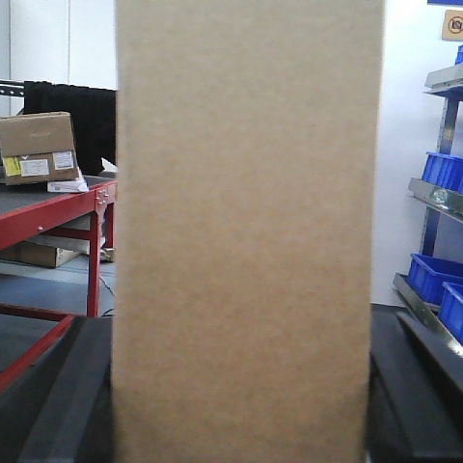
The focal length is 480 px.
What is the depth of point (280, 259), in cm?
8.1
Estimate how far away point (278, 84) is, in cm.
8.0
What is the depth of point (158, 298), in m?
0.081
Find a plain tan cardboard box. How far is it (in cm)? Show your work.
Pixel: (248, 232)
Edge pixels: (117, 230), (372, 232)
Apparent size = sqrt((372 - 117)**2 + (232 - 230)**2) = 255 px
Real size ~ 4.3 cm
Depth = focal length * real size / apparent size = 480 * 4.3 / 255 = 8.1 cm
